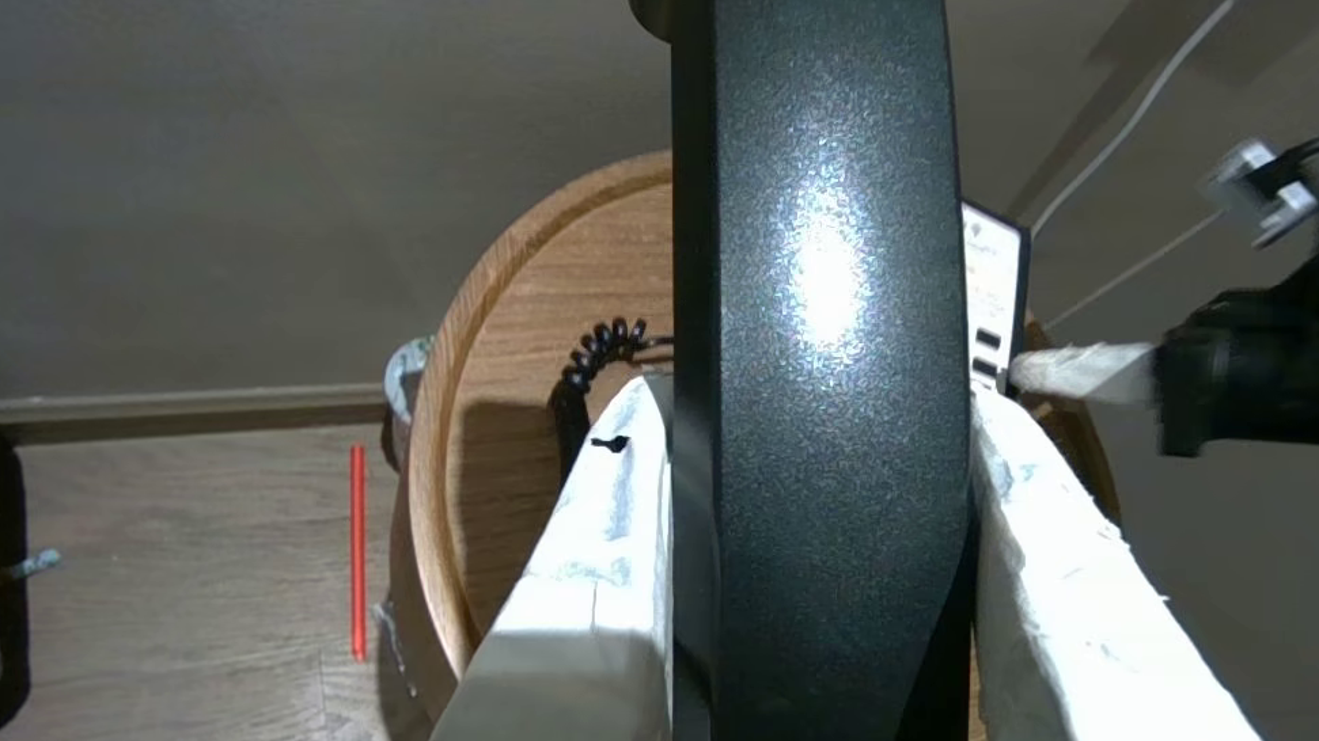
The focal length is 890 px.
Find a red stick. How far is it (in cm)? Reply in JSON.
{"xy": [357, 452], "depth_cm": 97.3}
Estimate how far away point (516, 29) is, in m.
0.493
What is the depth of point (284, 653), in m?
0.859
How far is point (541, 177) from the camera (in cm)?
63.0
